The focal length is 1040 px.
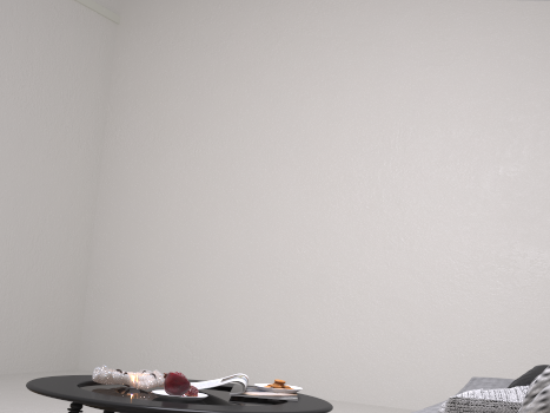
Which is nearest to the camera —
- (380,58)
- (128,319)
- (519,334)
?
(519,334)

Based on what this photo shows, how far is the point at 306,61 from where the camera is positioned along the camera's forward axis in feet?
28.0

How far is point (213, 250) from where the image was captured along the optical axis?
864 cm

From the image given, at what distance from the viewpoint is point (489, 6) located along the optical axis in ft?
26.3

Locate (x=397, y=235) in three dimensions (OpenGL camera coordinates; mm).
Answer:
(949, -223, -8089)

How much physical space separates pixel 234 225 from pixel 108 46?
1.89m

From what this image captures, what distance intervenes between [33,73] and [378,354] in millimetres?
3334

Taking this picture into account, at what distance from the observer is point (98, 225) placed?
9.05 meters

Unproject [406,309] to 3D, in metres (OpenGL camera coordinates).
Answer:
(1.01, -0.80, -8.00)

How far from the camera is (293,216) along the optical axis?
8428 mm

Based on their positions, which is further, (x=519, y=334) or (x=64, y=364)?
(x=64, y=364)

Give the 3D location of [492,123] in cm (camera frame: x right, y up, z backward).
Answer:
(167, 64, -792)

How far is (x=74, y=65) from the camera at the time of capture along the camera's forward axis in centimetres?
867

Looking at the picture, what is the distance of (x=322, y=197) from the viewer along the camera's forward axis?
8358mm

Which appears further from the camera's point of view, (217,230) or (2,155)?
(217,230)

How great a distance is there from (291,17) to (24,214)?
8.51 feet

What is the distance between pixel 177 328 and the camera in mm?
8681

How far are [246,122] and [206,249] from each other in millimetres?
1086

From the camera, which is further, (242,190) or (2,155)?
(242,190)

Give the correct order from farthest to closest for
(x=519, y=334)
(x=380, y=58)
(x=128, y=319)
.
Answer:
(x=128, y=319)
(x=380, y=58)
(x=519, y=334)

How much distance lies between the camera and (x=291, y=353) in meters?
8.30

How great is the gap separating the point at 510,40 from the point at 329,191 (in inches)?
72.6

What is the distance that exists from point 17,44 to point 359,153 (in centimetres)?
263
